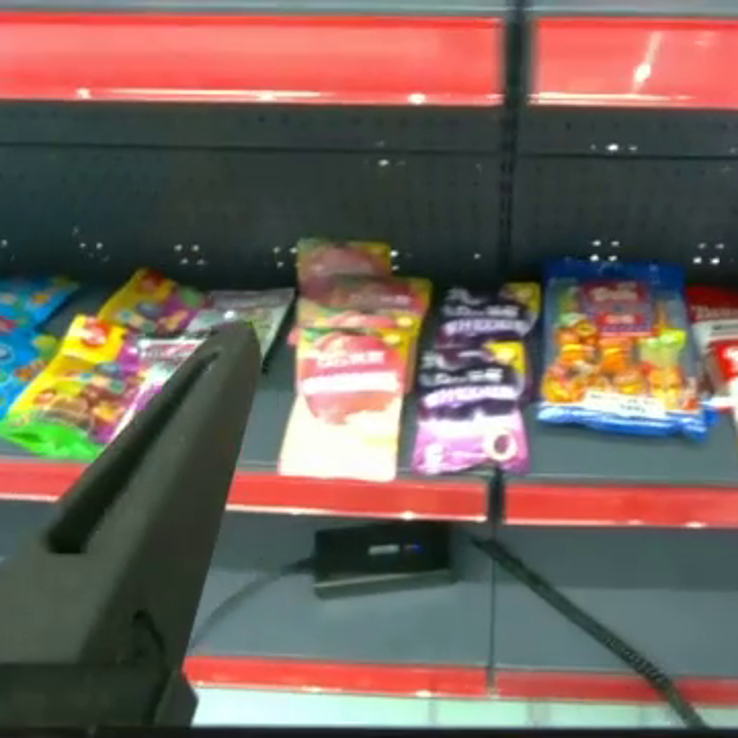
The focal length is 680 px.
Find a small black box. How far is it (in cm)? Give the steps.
Position in the image: (382, 554)
Edges: (314, 564), (449, 551)
Apparent span = sqrt((449 - 314)^2 + (564 - 551)^2) = 136 px
Physical span: about 18.9 cm
Depth = focal length * physical span / apparent span = 680 * 18.9 / 136 = 94.5 cm
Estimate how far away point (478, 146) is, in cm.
68.8
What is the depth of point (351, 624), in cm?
92.5
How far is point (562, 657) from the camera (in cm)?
90.0
